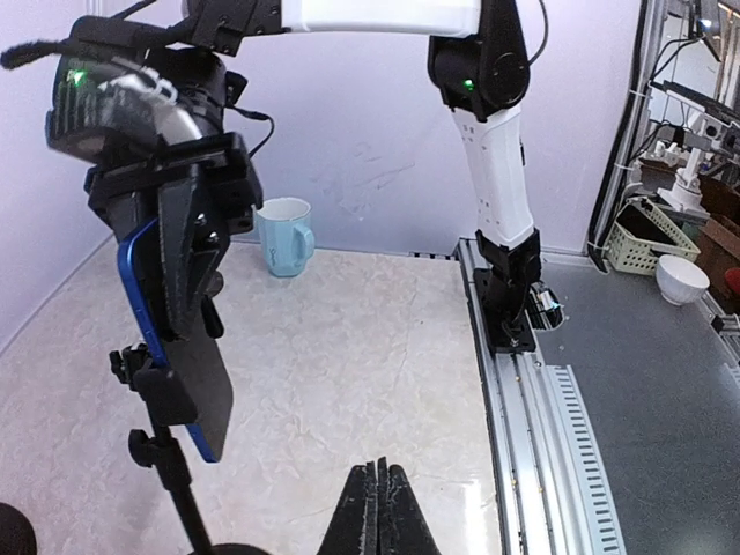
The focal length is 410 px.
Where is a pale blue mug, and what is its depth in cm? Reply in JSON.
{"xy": [283, 219], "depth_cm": 58.4}
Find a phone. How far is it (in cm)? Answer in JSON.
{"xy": [193, 359], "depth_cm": 20.4}
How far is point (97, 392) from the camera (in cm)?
42.3
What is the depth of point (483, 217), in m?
0.511
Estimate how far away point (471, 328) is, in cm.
58.1
